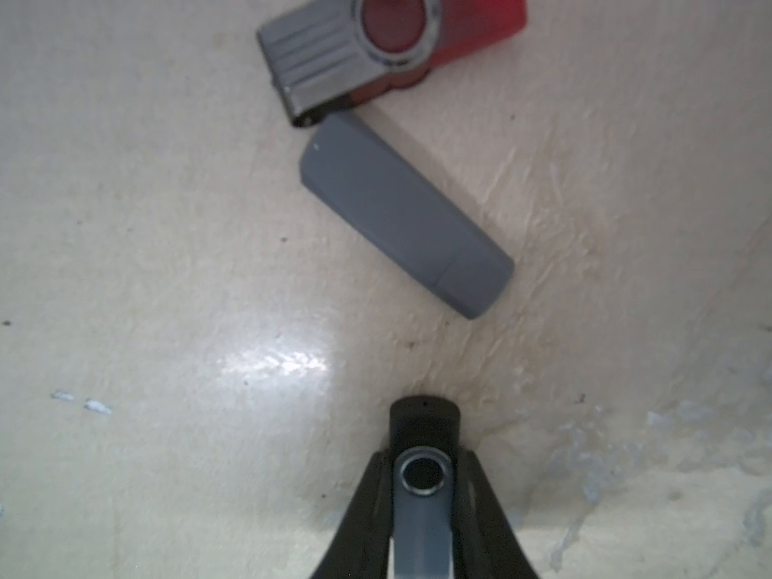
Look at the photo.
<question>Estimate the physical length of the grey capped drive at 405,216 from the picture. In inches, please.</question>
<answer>roughly 2.2 inches</answer>
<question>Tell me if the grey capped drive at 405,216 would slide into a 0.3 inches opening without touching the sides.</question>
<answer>no</answer>
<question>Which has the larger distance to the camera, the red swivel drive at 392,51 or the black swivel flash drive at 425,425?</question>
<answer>the black swivel flash drive</answer>
